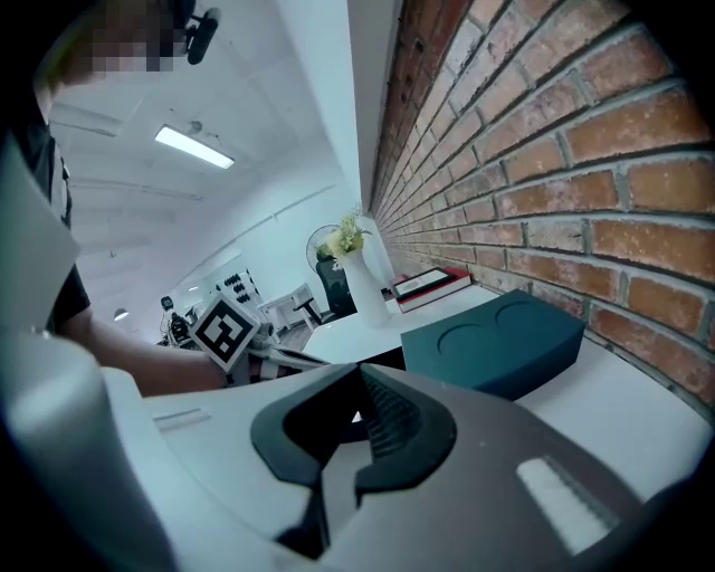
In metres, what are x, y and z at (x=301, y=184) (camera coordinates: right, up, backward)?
(-1.056, 1.762, -2.676)

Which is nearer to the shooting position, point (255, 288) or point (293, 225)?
point (293, 225)

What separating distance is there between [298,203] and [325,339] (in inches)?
114.83

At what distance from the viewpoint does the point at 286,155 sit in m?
2.51

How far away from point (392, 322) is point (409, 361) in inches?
10.56

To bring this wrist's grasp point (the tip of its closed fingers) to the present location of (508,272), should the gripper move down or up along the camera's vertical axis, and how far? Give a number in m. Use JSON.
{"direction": "up", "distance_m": 0.078}

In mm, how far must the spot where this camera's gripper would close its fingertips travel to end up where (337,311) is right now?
1623

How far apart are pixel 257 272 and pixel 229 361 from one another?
3.60m

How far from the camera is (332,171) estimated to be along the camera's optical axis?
261.5cm

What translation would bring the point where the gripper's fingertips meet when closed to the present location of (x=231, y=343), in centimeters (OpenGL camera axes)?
(-12.8, -1.1, -4.0)

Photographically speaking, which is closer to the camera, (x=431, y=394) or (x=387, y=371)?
(x=431, y=394)

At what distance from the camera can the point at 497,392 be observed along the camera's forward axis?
13.8cm

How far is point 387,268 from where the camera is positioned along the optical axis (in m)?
2.94

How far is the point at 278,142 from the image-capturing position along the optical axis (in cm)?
228.5

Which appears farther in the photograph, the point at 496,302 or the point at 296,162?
the point at 296,162

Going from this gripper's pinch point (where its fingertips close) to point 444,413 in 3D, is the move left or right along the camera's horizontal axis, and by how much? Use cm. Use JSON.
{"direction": "right", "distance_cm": 4.0}

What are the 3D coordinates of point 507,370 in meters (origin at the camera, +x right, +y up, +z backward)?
(0.159, -0.094, -0.134)

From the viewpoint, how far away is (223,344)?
0.14 metres

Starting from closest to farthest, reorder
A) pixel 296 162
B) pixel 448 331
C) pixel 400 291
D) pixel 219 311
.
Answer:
pixel 219 311
pixel 448 331
pixel 400 291
pixel 296 162

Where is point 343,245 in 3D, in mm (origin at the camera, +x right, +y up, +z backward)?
(-43, 99, -431)

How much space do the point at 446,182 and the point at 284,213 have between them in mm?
3077

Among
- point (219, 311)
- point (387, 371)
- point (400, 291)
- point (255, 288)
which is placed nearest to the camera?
point (387, 371)

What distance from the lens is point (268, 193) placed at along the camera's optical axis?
2711mm

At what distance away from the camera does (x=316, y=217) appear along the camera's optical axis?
2.83 m

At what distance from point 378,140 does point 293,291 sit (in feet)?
8.27

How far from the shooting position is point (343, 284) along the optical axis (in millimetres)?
1638

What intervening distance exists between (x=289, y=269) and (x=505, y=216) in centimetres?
327.7
